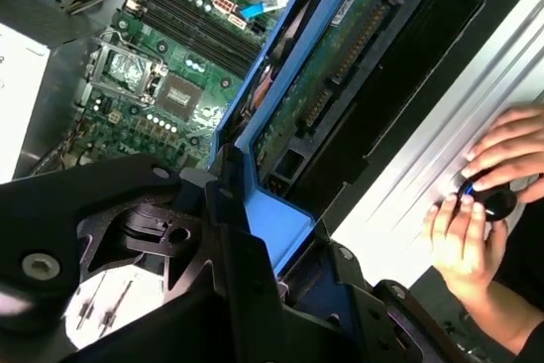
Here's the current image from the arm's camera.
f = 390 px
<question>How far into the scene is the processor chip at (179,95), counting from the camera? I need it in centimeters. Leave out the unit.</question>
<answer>43</answer>
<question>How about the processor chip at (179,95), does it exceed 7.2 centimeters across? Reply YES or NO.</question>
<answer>NO.</answer>
